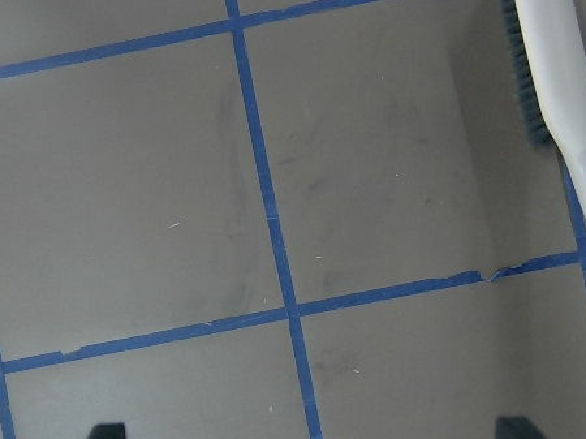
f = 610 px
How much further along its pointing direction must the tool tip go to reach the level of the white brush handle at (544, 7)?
29.4cm
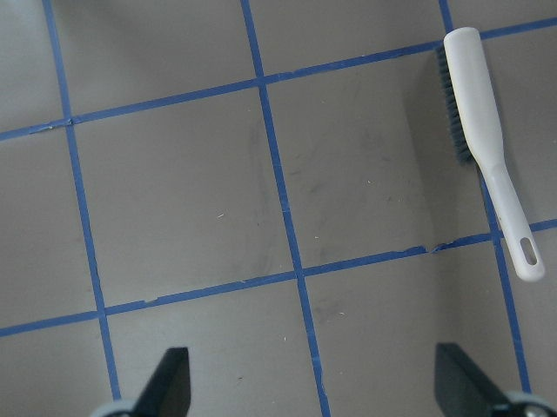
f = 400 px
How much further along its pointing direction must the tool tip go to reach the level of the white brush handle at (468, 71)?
29.3cm
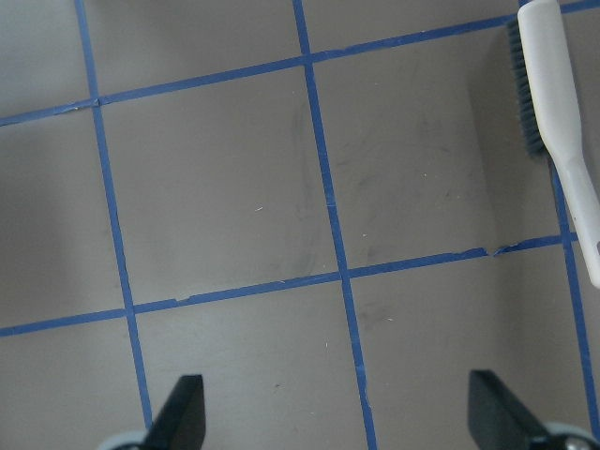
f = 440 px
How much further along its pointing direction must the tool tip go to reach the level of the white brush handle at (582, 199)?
24.5cm
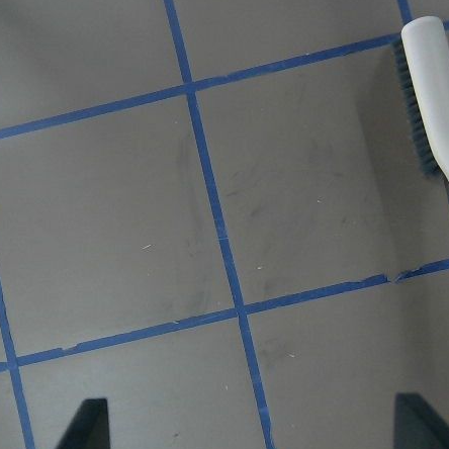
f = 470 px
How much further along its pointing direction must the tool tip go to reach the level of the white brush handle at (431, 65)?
29.0cm
